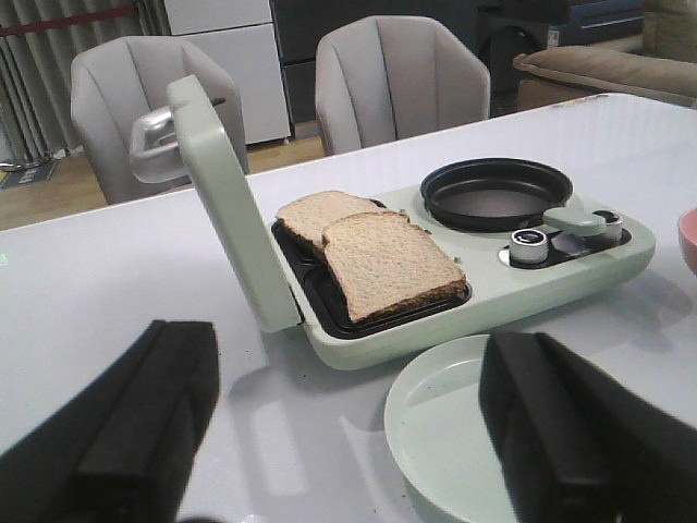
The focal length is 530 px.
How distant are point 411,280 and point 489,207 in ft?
0.629

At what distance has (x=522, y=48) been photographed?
2.155m

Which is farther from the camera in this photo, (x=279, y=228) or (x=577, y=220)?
(x=279, y=228)

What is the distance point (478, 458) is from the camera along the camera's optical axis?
0.384m

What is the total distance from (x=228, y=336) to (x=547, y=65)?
1.640m

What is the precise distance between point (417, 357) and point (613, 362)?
0.549 ft

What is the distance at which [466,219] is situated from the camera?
552 mm

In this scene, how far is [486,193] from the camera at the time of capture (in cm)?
64.4

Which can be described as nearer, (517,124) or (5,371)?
(5,371)

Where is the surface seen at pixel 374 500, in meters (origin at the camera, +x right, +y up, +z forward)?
(0.017, -0.181, 0.369)

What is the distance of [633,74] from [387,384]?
1480mm

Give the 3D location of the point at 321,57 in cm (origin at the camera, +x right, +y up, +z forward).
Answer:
(-7.1, 46.5, 138.5)

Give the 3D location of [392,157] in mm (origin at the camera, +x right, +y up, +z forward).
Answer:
(77, 141, 946)

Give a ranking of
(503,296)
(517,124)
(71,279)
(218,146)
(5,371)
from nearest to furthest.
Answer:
(218,146) → (503,296) → (5,371) → (71,279) → (517,124)

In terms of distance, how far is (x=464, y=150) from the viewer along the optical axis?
36.86 inches

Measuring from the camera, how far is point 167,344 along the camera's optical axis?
0.098 metres

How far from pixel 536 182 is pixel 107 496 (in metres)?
0.631

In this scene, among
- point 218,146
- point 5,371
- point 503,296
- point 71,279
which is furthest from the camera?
point 71,279

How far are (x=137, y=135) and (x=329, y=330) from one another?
0.721 ft

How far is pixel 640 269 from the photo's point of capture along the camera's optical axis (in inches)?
19.89

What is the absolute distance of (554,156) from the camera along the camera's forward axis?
0.873m

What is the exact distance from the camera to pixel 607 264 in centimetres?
48.3

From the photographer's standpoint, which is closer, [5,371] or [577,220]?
[577,220]
